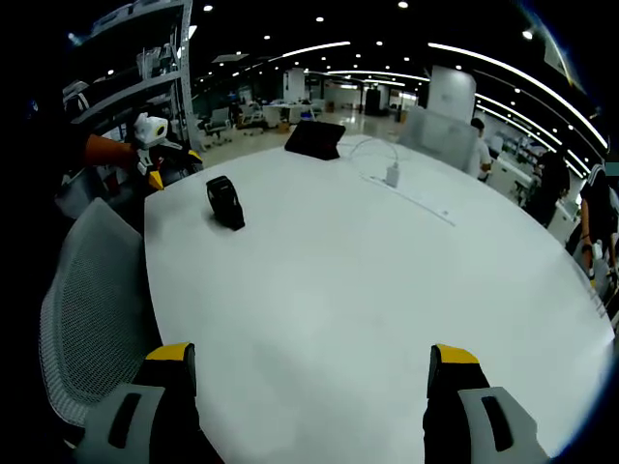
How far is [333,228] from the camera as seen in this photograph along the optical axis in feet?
1.186

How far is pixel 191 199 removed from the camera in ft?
1.476

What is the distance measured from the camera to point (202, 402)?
5.86 inches

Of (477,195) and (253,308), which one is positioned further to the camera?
(477,195)

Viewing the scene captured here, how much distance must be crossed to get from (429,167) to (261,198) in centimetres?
63.5

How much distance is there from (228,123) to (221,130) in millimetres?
256

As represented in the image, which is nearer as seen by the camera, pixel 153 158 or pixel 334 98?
pixel 153 158

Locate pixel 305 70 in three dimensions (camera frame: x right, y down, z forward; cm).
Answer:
(-18.9, -495.9, 418.9)

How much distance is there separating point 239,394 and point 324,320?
5.27 inches

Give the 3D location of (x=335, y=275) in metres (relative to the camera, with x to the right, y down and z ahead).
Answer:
(0.033, 0.041, 0.287)

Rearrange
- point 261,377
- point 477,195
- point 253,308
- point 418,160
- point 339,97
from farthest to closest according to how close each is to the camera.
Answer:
point 339,97, point 418,160, point 477,195, point 253,308, point 261,377

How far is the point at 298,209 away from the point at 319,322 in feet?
0.794

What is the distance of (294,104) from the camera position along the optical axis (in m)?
3.803

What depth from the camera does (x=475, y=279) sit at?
27.1 cm

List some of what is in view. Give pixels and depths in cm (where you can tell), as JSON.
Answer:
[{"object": "tape measure", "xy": [224, 202], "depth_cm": 35.2}, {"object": "mesh chair", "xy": [88, 301]}]

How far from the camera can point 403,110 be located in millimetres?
4275

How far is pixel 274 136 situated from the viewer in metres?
3.597

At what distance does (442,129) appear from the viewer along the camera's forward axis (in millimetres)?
820
